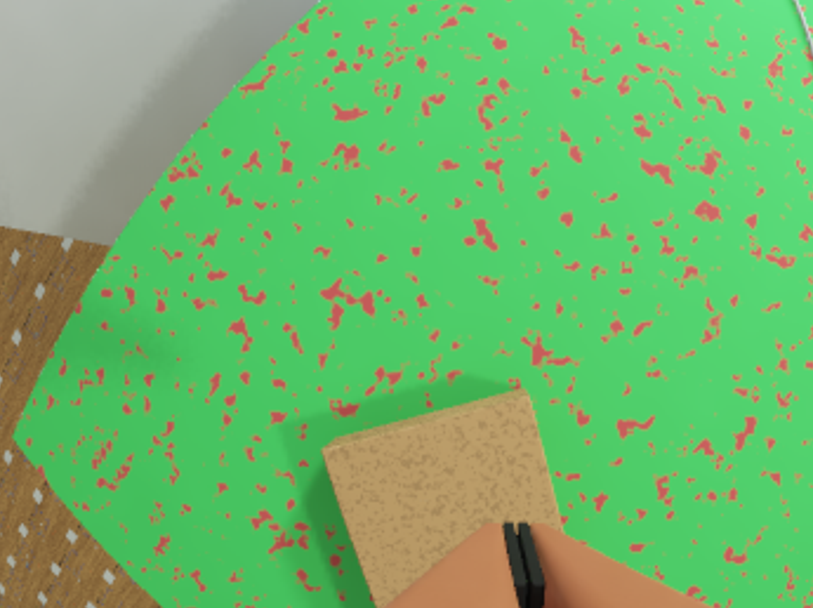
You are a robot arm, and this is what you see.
[request] Is the robot's tool lined up with the box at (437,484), allowing 0.017 metres of error?
a. No
b. Yes
[reply] a. No
[request] Next target the surface at (151,349): what gripper-frame move gets the fingertips there?
a. left 0.168 metres; up 0.036 metres; forward 0.142 metres
b. left 0.168 metres; down 0.036 metres; forward 0.142 metres
c. right 0.168 metres; down 0.036 metres; forward 0.142 metres
d. right 0.168 metres; up 0.036 metres; forward 0.142 metres
[reply] a. left 0.168 metres; up 0.036 metres; forward 0.142 metres
[request] gripper to the surface at (123,458): go left or go right?
a. right
b. left
[reply] b. left
